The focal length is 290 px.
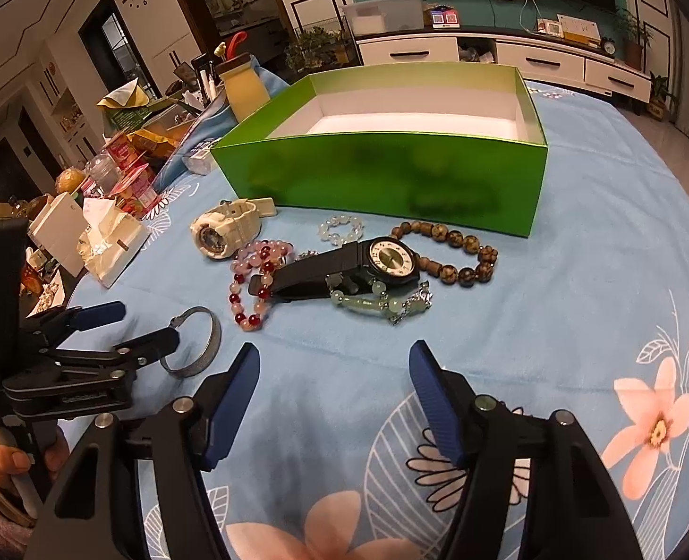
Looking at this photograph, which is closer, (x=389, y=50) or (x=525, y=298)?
(x=525, y=298)

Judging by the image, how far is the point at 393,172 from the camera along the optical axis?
7.32 inches

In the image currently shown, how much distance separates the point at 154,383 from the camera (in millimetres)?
182

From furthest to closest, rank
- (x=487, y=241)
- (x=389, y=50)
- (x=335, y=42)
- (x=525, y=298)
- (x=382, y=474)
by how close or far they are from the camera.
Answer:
(x=335, y=42) > (x=389, y=50) > (x=487, y=241) > (x=525, y=298) > (x=382, y=474)

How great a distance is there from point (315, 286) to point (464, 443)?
13.6cm

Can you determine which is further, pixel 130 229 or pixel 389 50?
pixel 389 50

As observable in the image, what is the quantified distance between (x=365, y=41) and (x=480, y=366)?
6.195ft

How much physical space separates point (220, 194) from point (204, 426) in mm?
312

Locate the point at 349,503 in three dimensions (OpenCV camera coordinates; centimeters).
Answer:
(0.3, 11.0, 11.3)

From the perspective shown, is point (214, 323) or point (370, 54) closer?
point (214, 323)

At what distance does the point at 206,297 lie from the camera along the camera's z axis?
0.222m

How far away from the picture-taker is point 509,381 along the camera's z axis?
129 mm

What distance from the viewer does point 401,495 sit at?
110mm

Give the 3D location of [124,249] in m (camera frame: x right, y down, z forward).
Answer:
(-0.272, -0.037, 0.284)

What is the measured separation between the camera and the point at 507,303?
15.5cm

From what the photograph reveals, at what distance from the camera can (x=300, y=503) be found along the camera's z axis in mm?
117

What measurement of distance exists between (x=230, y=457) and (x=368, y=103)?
40.9cm

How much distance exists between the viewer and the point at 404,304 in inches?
6.44

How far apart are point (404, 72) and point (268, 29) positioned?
12.433 ft

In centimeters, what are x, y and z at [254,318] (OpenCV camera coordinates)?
(-5.9, 2.6, 18.5)

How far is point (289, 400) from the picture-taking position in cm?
15.5

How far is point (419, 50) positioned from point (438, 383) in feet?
6.145

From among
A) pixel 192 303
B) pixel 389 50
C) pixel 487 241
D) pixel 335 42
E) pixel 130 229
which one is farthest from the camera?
pixel 335 42
